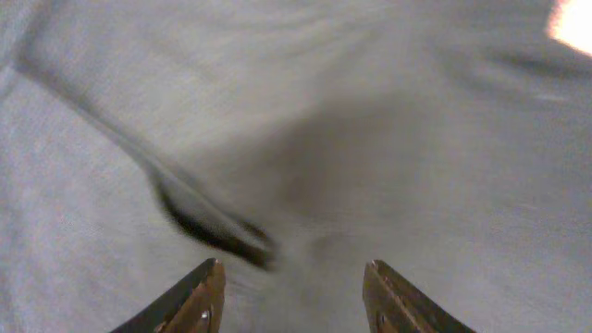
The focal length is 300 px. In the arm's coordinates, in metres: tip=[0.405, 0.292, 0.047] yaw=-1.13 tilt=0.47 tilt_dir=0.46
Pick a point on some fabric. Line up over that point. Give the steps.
Fabric: pixel (376, 120)
Spot straight below the gripper: (294, 241)
Offset right in the image: about 0.040 m
Offset up in the image: about 0.059 m
Image right, in the arm's axes = (cos(yaw), sin(yaw)) = (cos(-1.13), sin(-1.13)) = (0.427, -0.904)
Image up, in the arm's axes = (-sin(yaw), cos(yaw)) = (0.904, 0.427)
Move = offset right * image right + offset up * image up = 0.040 * (0.427, -0.904) + 0.059 * (0.904, 0.427) = (0.070, -0.011) m
Target = tip + move = (0.405, 0.292) + (0.070, -0.011) = (0.475, 0.281) m
Distance to move = sqrt(0.070^2 + (-0.011)^2) = 0.071 m
Lined up to begin with (within 0.02 m)? 0.071 >= 0.02, so no
